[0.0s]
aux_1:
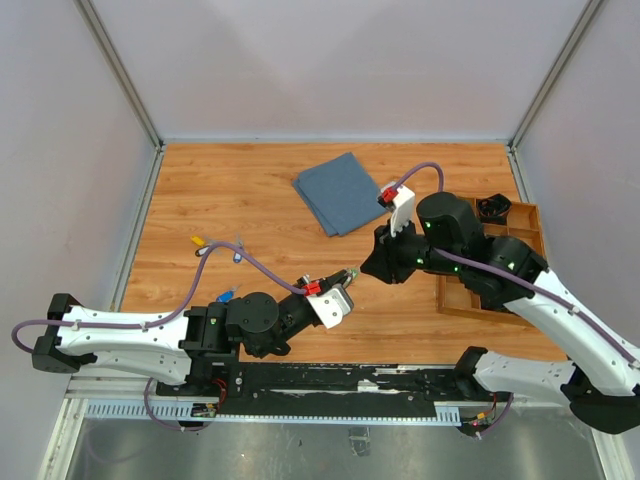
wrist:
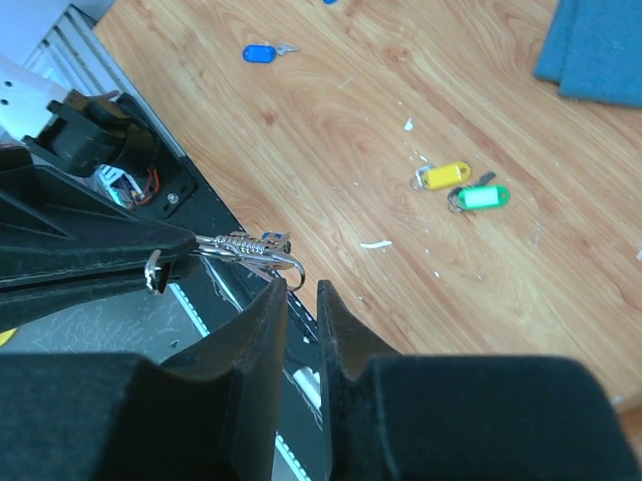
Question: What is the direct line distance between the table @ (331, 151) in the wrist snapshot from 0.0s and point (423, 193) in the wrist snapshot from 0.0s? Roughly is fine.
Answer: 0.12 metres.

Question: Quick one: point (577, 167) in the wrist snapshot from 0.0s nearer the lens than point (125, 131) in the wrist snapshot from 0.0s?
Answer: Yep.

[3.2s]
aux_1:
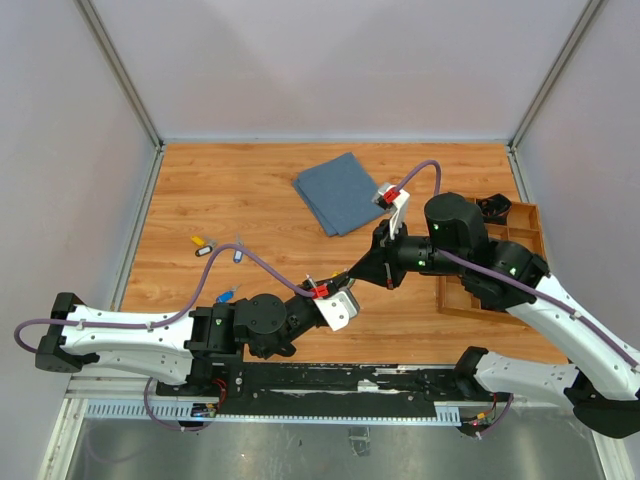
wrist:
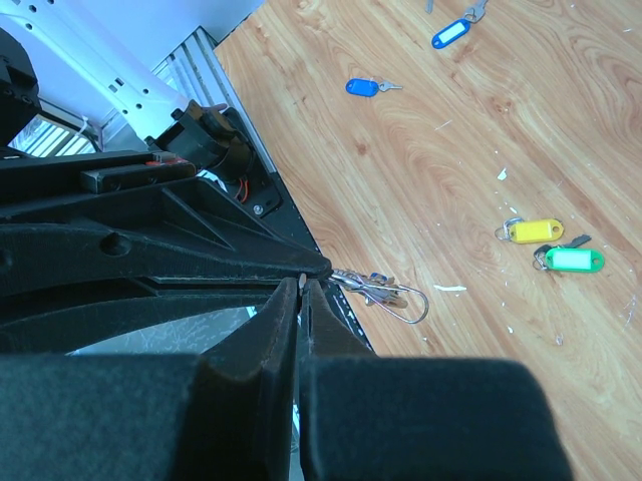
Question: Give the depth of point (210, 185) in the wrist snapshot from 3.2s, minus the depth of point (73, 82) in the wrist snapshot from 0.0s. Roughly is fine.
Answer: -0.43 metres.

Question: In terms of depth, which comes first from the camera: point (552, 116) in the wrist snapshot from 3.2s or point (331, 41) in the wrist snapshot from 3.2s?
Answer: Point (552, 116) in the wrist snapshot from 3.2s.

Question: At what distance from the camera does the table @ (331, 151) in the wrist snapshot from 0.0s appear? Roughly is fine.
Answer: 0.46 metres.

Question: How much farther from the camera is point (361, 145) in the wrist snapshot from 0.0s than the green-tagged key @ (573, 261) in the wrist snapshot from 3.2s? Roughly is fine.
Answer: 0.07 metres.

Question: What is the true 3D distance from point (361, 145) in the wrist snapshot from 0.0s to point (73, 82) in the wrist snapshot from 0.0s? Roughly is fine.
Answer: 0.49 metres.

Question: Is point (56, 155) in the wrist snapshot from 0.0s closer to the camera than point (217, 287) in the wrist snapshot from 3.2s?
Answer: Nope.

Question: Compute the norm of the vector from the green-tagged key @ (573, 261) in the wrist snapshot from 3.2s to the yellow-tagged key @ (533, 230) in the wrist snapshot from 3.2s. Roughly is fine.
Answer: 0.05 metres.

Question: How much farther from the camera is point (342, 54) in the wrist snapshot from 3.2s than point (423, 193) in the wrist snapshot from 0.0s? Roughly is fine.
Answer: 0.14 metres.

